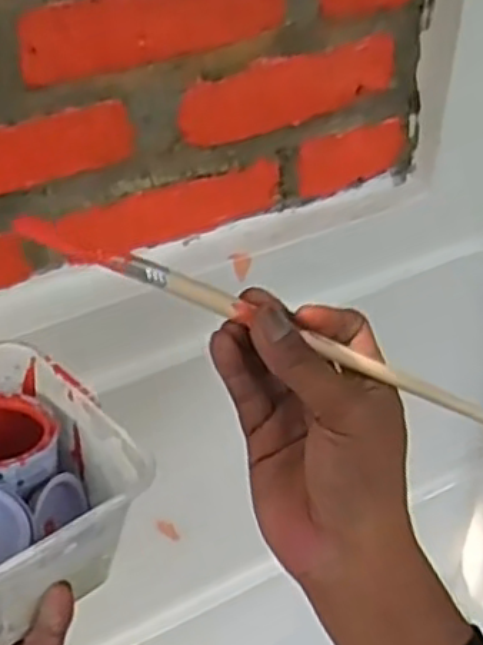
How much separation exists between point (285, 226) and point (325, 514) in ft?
0.867

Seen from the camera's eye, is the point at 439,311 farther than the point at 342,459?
Yes

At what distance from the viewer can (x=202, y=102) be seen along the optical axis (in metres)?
0.518

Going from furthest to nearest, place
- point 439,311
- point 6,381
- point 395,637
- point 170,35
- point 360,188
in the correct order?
point 439,311 → point 360,188 → point 170,35 → point 6,381 → point 395,637

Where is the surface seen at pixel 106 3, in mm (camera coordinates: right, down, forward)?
(-69, -163, 458)

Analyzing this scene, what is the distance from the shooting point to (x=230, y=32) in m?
0.503

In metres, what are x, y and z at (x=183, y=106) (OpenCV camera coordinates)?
(-0.034, -0.126, 0.515)

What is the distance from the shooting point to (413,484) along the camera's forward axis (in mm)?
902

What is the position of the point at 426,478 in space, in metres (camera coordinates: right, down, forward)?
(0.198, 0.166, 0.895)

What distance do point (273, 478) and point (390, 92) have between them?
0.298 meters

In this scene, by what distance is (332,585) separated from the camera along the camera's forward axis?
1.262 ft

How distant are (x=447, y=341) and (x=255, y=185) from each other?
299 mm

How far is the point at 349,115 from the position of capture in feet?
1.911

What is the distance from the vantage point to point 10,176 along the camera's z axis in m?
0.487

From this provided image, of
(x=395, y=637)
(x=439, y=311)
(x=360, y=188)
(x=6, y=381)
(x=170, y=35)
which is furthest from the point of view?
(x=439, y=311)

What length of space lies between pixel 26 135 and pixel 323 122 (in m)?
0.199

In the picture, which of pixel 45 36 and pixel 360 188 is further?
pixel 360 188

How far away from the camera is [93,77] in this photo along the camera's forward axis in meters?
0.484

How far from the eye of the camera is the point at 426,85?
1.931ft

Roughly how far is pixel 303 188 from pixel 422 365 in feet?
0.933

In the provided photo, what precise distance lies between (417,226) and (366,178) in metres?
0.115

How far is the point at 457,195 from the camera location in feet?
2.251

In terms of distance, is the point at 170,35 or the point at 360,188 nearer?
the point at 170,35
